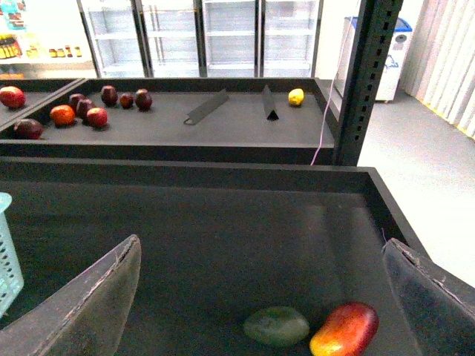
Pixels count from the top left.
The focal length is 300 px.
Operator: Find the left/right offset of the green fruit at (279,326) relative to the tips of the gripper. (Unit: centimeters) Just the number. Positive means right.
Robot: 5.6
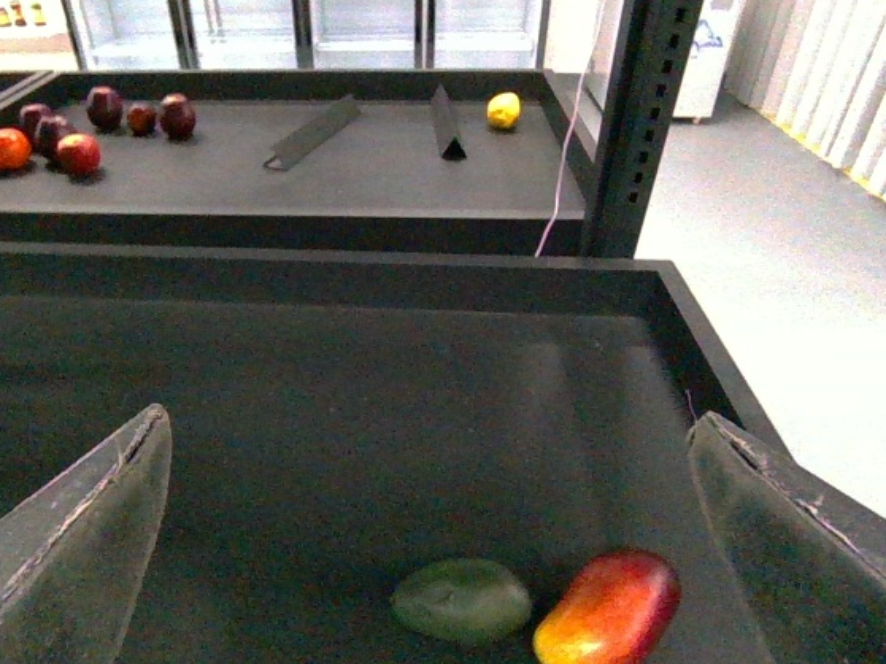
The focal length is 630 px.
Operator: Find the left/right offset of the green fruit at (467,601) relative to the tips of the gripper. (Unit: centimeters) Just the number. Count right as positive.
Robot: 5.6
